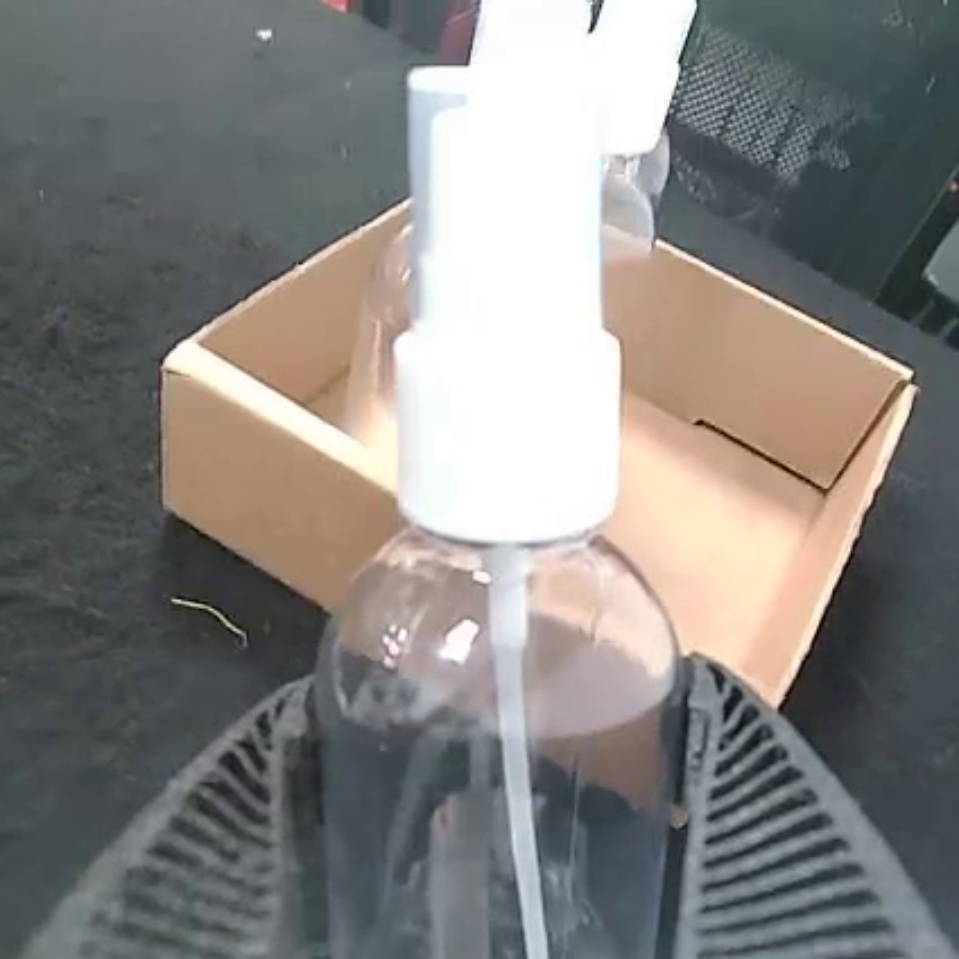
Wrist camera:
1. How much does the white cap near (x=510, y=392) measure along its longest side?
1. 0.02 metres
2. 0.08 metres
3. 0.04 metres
3
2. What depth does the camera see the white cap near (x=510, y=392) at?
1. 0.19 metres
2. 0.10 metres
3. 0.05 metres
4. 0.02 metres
2
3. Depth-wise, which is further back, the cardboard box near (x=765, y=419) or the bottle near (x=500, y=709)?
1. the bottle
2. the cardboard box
2
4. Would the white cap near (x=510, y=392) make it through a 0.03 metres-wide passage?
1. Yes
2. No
1
